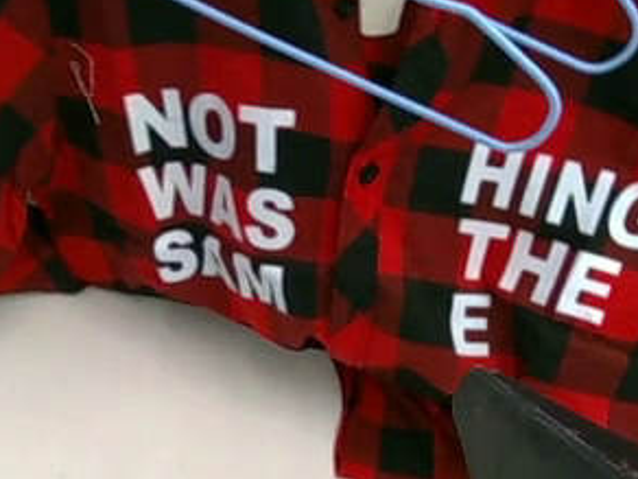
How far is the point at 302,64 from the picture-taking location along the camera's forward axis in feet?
1.425

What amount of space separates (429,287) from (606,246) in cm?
9.7

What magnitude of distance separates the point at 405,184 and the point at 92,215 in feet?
0.679

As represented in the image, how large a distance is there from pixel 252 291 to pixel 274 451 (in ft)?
0.386

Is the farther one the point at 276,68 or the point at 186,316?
the point at 186,316

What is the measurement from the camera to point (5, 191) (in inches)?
19.61

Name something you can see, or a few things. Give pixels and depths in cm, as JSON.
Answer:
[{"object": "plaid shirt", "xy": [357, 187], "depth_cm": 46.9}]

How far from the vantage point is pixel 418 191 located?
48.4cm

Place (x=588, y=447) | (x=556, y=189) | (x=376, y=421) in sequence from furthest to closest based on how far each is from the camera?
(x=376, y=421) > (x=556, y=189) > (x=588, y=447)

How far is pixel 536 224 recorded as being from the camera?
493 mm

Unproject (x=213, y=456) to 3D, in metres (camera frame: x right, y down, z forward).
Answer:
(-0.069, 0.140, 0.542)

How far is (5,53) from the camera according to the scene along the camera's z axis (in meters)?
0.450

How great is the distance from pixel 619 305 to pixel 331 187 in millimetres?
170

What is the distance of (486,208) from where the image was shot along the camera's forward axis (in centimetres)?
49.5

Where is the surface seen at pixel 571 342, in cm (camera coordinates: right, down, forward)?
(13.9, 5.8, 48.9)

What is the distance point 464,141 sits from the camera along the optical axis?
47.8 centimetres

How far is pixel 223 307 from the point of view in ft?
1.785
